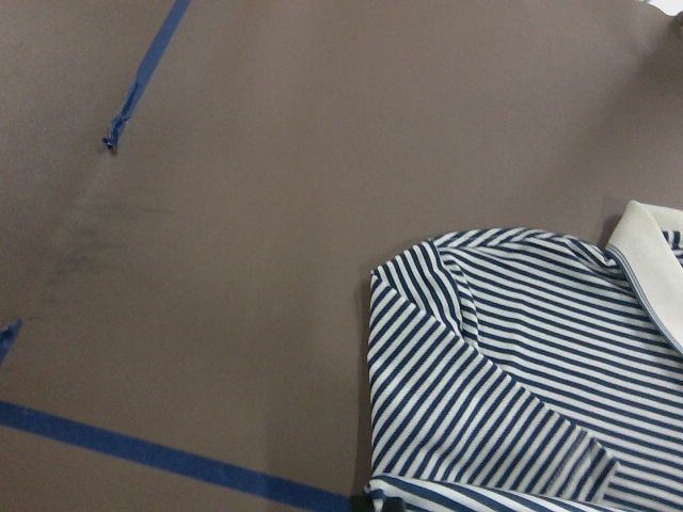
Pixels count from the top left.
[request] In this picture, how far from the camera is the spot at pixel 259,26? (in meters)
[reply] It's 0.345 m away.
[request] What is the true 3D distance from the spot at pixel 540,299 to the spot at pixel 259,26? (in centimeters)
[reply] I get 26.0 cm.
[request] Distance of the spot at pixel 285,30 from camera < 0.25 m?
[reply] no
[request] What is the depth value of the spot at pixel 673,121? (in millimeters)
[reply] Its depth is about 358 mm.
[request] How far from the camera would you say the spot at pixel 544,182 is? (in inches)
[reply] It's roughly 12.8 in from the lens.
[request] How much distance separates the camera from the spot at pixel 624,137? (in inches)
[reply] I'd say 13.6 in.
